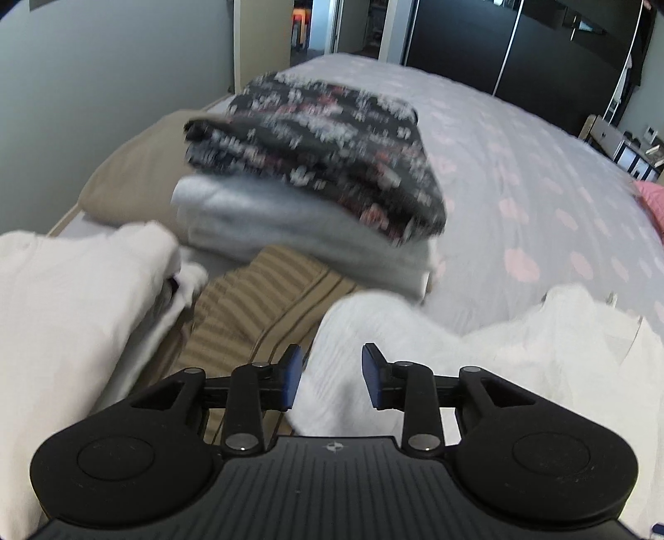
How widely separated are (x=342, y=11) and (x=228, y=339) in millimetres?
3750

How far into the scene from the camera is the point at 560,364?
31.8 cm

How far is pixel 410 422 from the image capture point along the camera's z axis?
6.8 cm

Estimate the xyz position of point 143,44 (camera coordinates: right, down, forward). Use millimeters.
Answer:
(-848, -1053, 901)

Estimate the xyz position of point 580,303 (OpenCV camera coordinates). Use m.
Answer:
(0.407, 0.041, 0.383)

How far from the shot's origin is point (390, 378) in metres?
0.102

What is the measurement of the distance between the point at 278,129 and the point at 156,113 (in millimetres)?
1488

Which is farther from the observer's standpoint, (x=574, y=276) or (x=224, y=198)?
(x=574, y=276)

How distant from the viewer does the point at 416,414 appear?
0.233 feet

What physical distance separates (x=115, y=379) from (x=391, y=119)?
0.398 m

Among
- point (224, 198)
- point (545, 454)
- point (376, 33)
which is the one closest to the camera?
point (545, 454)

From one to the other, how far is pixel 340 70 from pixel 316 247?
971 millimetres

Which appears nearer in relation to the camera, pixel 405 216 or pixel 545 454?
pixel 545 454

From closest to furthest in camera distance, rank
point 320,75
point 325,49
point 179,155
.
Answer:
point 179,155, point 320,75, point 325,49

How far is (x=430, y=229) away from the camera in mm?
218

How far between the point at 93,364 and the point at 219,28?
188.3 centimetres

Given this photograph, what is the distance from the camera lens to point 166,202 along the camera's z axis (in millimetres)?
354

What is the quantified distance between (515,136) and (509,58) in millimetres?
1466

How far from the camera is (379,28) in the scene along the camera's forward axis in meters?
3.098

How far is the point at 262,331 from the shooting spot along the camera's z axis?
0.682 feet

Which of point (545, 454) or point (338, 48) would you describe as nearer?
point (545, 454)

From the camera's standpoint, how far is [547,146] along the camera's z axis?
0.819 m

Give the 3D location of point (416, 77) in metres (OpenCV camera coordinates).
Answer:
(0.335, -0.789, 1.008)
